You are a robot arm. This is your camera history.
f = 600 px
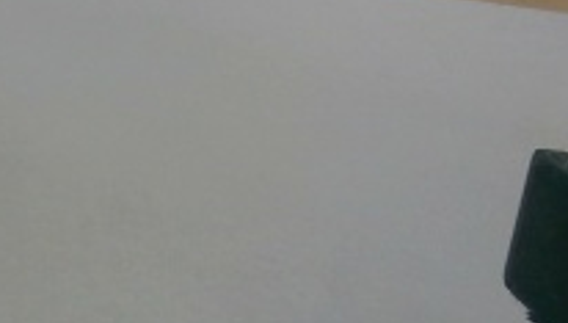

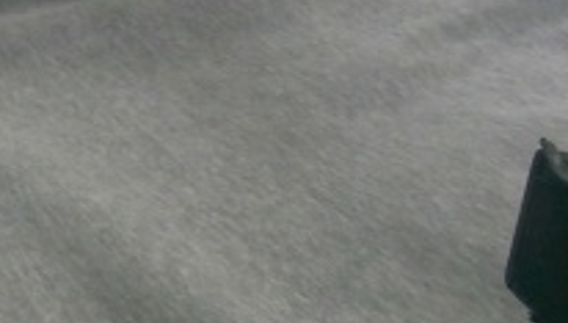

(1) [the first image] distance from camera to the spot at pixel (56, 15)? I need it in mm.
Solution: Approx. 430 millimetres.
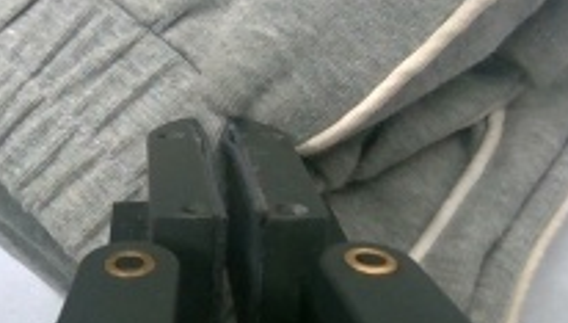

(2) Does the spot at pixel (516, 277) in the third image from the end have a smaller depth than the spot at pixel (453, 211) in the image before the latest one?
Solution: Yes.
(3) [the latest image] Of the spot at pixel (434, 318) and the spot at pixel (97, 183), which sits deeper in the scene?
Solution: The spot at pixel (97, 183).
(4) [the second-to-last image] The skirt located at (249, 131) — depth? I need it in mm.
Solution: Approx. 220 millimetres.
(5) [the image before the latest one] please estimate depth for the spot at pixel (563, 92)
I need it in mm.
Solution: Approx. 245 millimetres.
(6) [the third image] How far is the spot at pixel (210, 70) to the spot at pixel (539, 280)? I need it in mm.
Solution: Approx. 75 millimetres.
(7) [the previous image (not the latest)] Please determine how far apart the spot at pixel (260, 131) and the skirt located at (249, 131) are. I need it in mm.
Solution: Approx. 4 millimetres.
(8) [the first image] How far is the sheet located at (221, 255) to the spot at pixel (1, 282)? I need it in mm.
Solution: Approx. 85 millimetres.
